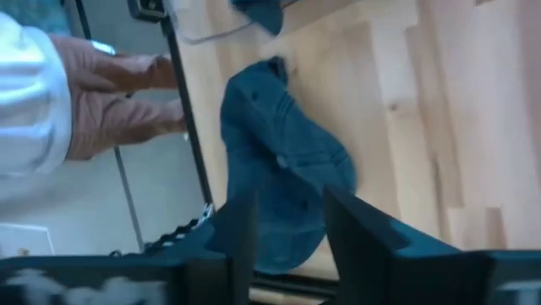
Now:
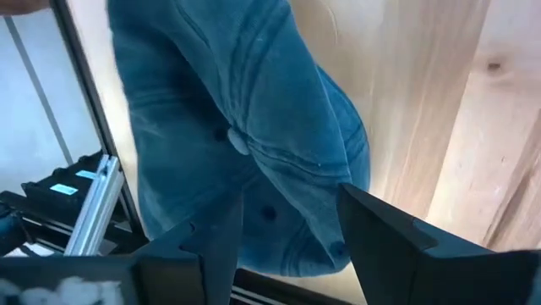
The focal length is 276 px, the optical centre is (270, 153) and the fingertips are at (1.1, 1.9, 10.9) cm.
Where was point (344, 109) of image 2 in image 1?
[332, 140]
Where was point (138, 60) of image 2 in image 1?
[233, 138]
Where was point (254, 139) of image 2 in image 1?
[289, 154]
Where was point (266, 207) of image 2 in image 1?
[302, 198]
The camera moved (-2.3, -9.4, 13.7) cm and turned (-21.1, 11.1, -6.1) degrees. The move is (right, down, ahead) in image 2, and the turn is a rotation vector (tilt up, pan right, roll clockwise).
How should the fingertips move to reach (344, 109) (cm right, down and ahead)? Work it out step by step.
Same point in image 1: (332, 140)
Lens distortion: small
Without the rotation = (332, 140) rotated by (21.1, -11.1, 6.1) degrees = (287, 37)
Disparity in y = 37 - 109 = -72 px
Pixels from centre = 37 - 153 = -116 px
Depth = (focal length * move down - pixels from centre * move ahead) / disparity = (276 * (-9.4) - (-116) * 13.7) / (-72) = (-2594.4 - (-1589.2)) / (-72) = -1005.2 / (-72) = 14.0 cm
Right of the camera = (x - centre x) * depth / focal length = (344 - 270) * 14.0 / 276 = 3.8 cm
Down from the camera = (y - centre y) * depth / focal length = (109 - 153) * 14.0 / 276 = -2.2 cm
From the fingertips = (right, down, depth) - fingertips = (3.8, -2.2, 14.0) - (1.1, 1.9, 10.9) = (2.7, -4.1, 3.1) cm
Is that point where the fingertips would close? no
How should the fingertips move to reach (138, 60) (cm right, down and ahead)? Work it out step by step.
Same point in image 1: (233, 138)
Lens distortion: small
Without the rotation = (233, 138) rotated by (21.1, -11.1, 6.1) degrees = (177, 17)
Disparity in y = 17 - 60 = -43 px
Pixels from centre = 17 - 153 = -136 px
Depth = (focal length * move down - pixels from centre * move ahead) / disparity = (276 * (-9.4) - (-136) * 13.7) / (-43) = (-2594.4 - (-1863.2)) / (-43) = -731.2 / (-43) = 17.0 cm
Right of the camera = (x - centre x) * depth / focal length = (138 - 270) * 17.0 / 276 = -8.1 cm
Down from the camera = (y - centre y) * depth / focal length = (60 - 153) * 17.0 / 276 = -5.7 cm
From the fingertips = (right, down, depth) - fingertips = (-8.1, -5.7, 17.0) - (1.1, 1.9, 10.9) = (-9.2, -7.6, 6.1) cm
Is that point where the fingertips would close? no
